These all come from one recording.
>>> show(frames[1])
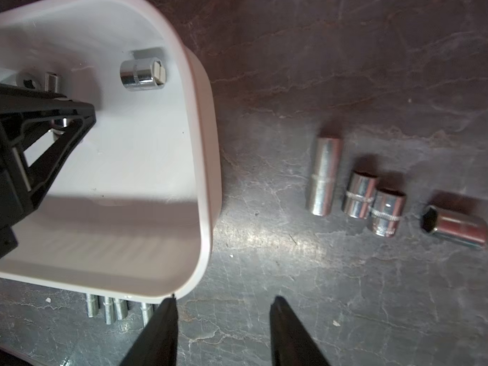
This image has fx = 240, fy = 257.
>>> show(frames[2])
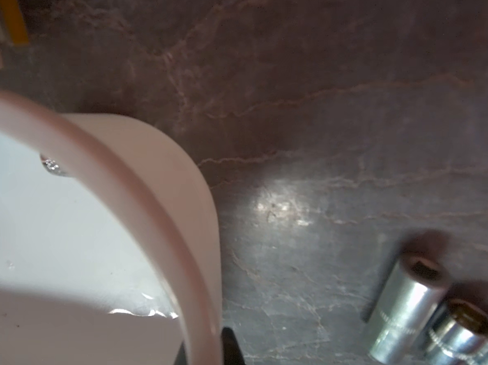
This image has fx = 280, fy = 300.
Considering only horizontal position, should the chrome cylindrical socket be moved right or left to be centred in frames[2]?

left

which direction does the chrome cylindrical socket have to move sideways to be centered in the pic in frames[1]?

left

